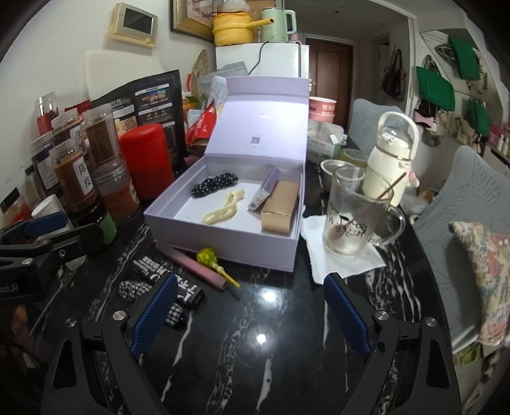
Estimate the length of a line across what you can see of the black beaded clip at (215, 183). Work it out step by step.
True size ≈ 10.0 cm
Opposite edges: (191, 192), (236, 176)
Apparent size = √((236 − 191)² + (192 − 176)²) = 48 px
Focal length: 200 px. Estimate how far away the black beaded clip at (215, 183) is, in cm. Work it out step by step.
Distance from the camera = focal length × true size ÷ apparent size = 200 × 10.0 ÷ 48 = 41.7 cm
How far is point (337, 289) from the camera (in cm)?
9.2
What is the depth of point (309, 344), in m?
0.171
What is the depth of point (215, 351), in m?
0.170
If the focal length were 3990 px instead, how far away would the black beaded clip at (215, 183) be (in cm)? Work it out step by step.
Distance from the camera = focal length × true size ÷ apparent size = 3990 × 10.0 ÷ 48 = 831.2 cm
